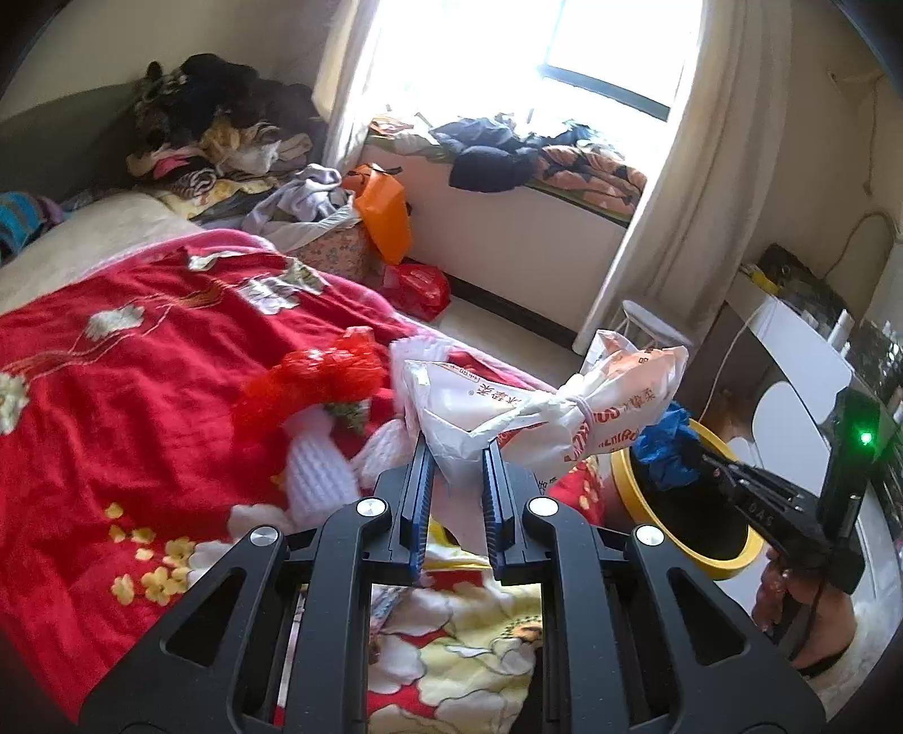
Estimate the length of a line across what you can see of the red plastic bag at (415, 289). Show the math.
True span ≈ 32.3 cm
Opposite edges: (383, 280), (449, 299)
Span in pixels = √((449 − 383)² + (299 − 280)²) = 69 px
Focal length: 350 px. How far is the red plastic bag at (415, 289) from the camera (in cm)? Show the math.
Distance from the camera = focal length × true span ÷ span in pixels = 350 × 32.3 ÷ 69 = 163.8 cm
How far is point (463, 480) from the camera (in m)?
0.116
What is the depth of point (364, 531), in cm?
7.0
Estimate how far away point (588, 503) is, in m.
0.317
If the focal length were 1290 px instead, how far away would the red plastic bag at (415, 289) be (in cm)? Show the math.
Distance from the camera = focal length × true span ÷ span in pixels = 1290 × 32.3 ÷ 69 = 603.9 cm
